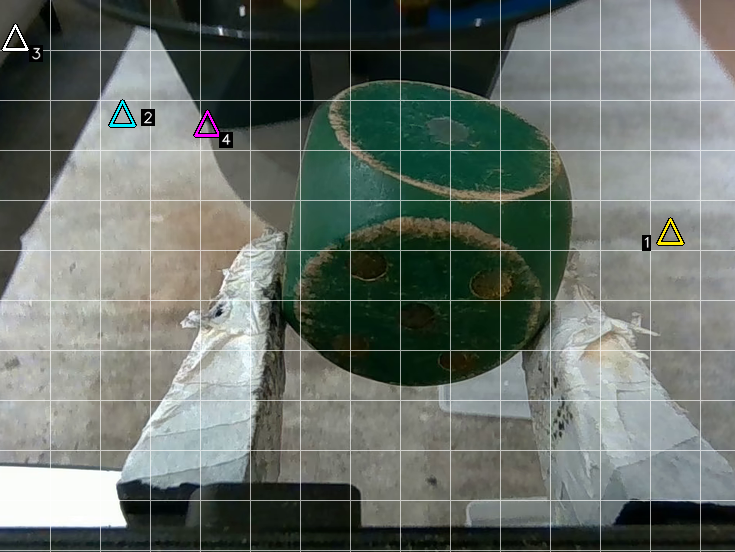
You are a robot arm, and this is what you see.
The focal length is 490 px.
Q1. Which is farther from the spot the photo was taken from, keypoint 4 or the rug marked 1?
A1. keypoint 4

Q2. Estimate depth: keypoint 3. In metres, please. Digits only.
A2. 1.037

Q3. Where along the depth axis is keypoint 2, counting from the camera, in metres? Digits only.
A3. 1.131

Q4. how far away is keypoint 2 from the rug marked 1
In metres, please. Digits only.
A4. 1.184

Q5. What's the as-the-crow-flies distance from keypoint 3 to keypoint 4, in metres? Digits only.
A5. 0.438

